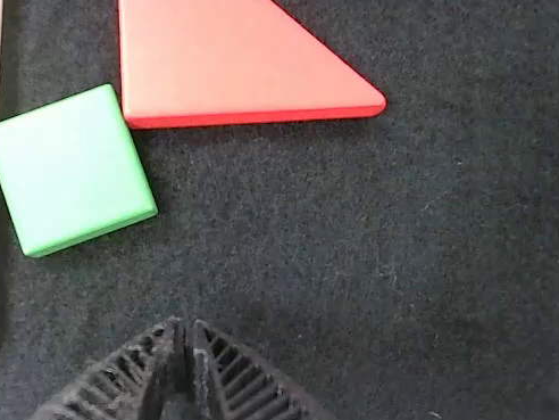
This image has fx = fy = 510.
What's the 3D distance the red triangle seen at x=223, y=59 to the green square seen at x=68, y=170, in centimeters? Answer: Roughly 5.4 centimeters
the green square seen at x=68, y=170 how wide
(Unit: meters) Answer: Roughly 0.039 meters
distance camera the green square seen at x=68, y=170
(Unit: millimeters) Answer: Roughly 143 millimeters
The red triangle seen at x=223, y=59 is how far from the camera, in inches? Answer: Roughly 5.8 inches
